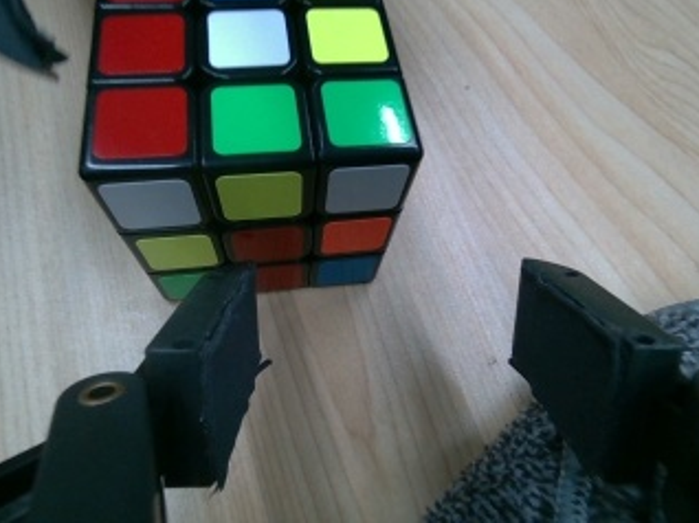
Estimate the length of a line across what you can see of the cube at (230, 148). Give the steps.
Physical size: about 5.3 cm
Endpoints: (84, 148), (420, 148)
Size in pixels = 420 - 84 = 336 px
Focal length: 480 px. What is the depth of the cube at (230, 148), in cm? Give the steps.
Depth = focal length * physical size / size in pixels = 480 * 5.3 / 336 = 7.6 cm
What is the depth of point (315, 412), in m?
0.116
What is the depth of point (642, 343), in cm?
6.3
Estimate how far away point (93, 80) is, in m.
0.075
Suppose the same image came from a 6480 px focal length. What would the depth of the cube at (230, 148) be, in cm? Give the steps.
Depth = focal length * physical size / size in pixels = 6480 * 5.3 / 336 = 102.2 cm
